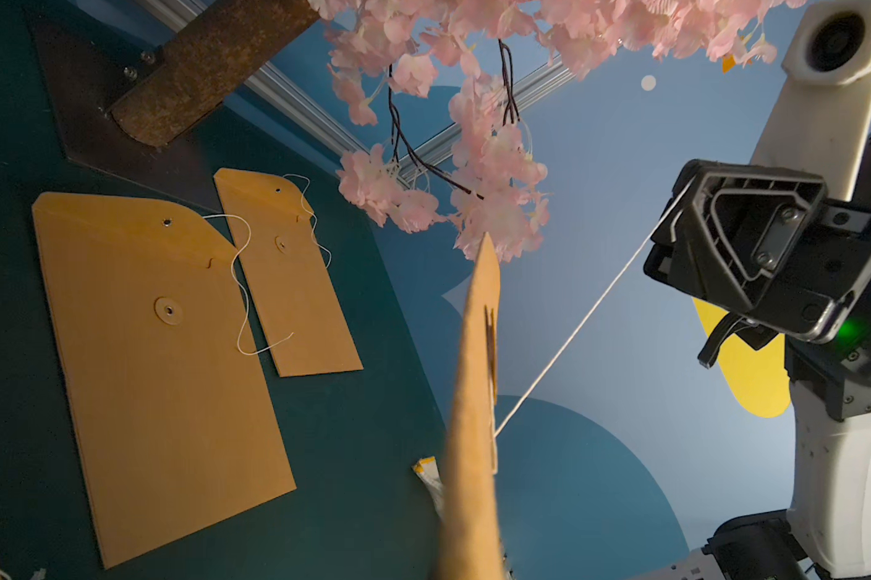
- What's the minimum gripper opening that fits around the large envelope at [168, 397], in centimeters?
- Maybe 13.2 cm.
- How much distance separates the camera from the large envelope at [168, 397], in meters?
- Estimated at 0.318 m.
